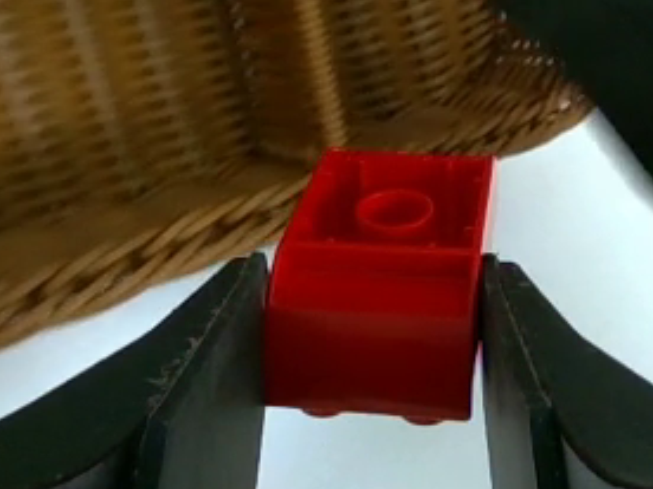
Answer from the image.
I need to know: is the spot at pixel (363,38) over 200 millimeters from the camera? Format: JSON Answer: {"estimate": true}
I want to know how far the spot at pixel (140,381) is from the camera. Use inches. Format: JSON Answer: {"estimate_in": 3.8}
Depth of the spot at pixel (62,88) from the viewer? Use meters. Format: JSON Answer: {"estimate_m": 0.296}
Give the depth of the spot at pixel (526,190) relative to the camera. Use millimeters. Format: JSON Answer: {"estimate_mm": 404}
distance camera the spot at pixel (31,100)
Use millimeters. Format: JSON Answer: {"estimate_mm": 293}
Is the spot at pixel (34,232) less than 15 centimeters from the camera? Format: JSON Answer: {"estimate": false}
